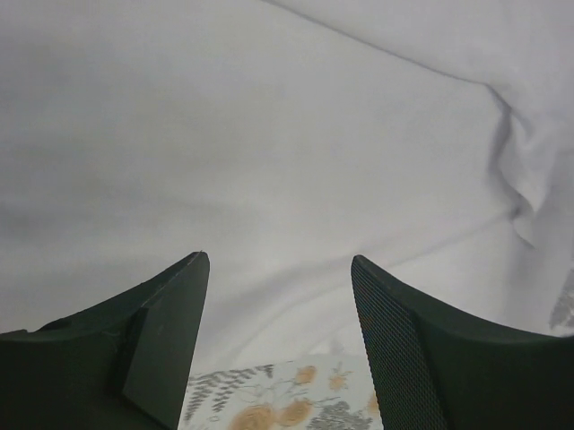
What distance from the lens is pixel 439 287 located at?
0.32 meters

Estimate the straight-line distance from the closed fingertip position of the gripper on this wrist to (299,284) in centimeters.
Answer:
10.2

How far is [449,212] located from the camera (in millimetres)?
292

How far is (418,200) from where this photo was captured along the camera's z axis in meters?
0.27

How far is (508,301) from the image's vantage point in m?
0.39

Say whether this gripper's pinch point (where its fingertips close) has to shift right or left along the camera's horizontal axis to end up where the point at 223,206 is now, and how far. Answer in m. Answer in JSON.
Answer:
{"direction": "left", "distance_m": 0.031}

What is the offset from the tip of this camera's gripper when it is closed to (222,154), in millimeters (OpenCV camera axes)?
(-30, -53, 41)

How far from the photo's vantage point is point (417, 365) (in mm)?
76

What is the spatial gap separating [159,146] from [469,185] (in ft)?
0.81

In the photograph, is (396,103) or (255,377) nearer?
(396,103)

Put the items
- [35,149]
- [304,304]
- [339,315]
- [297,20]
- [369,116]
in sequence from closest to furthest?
[35,149] < [297,20] < [369,116] < [304,304] < [339,315]

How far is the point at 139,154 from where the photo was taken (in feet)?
0.56

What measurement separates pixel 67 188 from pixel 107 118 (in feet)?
0.12

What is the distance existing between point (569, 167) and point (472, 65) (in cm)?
19.9

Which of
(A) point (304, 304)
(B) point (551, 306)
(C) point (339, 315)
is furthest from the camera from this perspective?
(B) point (551, 306)

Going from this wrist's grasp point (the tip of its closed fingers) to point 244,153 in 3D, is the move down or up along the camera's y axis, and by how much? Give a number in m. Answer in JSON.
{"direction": "up", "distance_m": 0.054}

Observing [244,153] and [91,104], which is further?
[244,153]

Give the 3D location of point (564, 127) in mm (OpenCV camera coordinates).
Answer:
(267, -85, 326)

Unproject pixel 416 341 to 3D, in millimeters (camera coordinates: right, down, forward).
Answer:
(30, 27, 77)

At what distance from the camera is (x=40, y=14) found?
0.14 m

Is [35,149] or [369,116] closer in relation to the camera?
[35,149]

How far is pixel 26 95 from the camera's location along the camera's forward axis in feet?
0.48

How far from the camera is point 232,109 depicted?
0.18 meters

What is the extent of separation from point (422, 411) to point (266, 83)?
0.17 metres

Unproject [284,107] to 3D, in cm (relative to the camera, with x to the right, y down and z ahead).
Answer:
(0.3, -6.2, 19.7)

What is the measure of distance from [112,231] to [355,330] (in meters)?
0.20

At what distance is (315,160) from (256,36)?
0.08 meters
